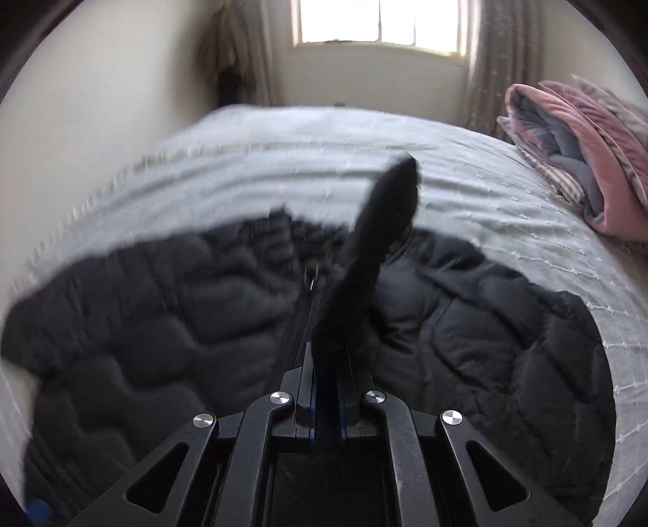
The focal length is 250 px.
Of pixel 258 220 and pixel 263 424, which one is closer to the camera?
pixel 263 424

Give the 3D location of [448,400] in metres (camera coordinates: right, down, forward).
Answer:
(0.070, 0.064, 0.117)

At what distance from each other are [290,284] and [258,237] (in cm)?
7.7

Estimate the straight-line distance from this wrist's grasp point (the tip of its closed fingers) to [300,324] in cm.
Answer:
3.4

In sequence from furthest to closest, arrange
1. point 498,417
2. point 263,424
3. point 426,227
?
point 426,227, point 498,417, point 263,424

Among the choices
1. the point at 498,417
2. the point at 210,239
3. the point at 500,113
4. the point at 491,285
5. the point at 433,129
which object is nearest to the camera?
the point at 498,417

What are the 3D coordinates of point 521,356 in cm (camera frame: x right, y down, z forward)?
(13.8, 5.0, 12.9)

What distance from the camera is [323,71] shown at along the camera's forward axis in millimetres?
1501

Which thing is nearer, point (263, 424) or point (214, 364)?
point (263, 424)

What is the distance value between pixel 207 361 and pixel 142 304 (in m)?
0.102

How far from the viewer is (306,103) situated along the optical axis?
173.7 cm

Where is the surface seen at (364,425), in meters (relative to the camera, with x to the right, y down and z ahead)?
(0.013, 0.045, 0.070)

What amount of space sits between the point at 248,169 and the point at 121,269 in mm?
294

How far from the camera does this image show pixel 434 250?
0.699 ft

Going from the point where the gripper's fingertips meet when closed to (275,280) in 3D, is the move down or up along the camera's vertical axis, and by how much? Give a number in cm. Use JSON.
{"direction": "up", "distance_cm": 4.0}

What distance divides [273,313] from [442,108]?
227.1 centimetres

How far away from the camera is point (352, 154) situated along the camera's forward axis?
0.457m

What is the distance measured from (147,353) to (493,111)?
2.220 meters

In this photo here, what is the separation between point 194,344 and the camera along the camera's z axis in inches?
5.98

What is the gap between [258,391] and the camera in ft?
0.428

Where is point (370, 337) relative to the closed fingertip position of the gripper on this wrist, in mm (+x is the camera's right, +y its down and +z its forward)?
(27, -4, 20)

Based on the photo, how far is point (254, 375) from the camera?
0.136m

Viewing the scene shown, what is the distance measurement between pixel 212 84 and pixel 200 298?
229.2cm

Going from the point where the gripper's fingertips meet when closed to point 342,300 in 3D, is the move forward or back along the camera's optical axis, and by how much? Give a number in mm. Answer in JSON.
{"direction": "back", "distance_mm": 33}

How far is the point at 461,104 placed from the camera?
4.582ft

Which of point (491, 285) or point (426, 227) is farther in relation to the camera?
point (426, 227)

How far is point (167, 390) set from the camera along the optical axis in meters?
0.134
